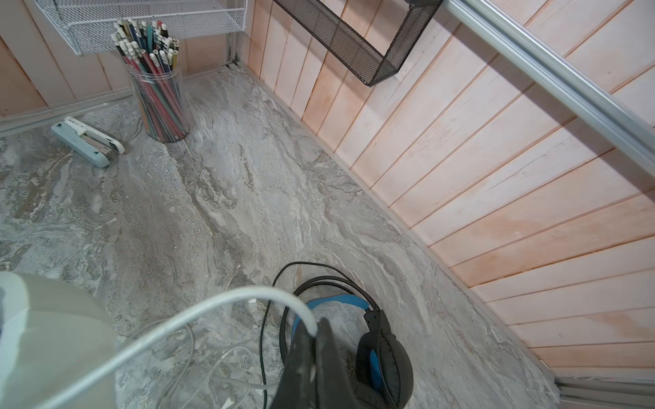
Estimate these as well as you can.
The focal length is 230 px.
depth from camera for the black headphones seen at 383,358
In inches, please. 13.3
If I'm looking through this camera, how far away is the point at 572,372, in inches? 20.8
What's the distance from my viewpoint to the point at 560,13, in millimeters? 308
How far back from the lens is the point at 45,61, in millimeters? 437
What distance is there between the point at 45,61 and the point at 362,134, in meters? 0.662
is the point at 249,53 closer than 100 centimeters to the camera yes
